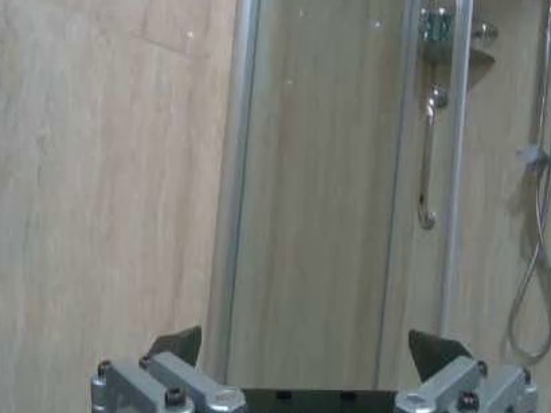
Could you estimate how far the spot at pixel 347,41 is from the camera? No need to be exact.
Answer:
The z-distance from the camera to the spot at pixel 347,41 is 78 cm.
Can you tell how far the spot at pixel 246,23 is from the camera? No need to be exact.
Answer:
Relative to the camera, the spot at pixel 246,23 sits at a depth of 95 cm.
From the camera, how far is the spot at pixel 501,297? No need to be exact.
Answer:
From where the picture was taken, the spot at pixel 501,297 is about 124 cm away.
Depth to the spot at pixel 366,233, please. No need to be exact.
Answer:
The spot at pixel 366,233 lies at roughly 72 cm from the camera.
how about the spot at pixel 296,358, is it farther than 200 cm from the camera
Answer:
No
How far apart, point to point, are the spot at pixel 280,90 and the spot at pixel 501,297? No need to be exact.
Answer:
A string stretched from the spot at pixel 280,90 to the spot at pixel 501,297 would measure 80 cm.
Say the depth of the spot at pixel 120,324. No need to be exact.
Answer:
From the lens, the spot at pixel 120,324 is about 83 cm away.
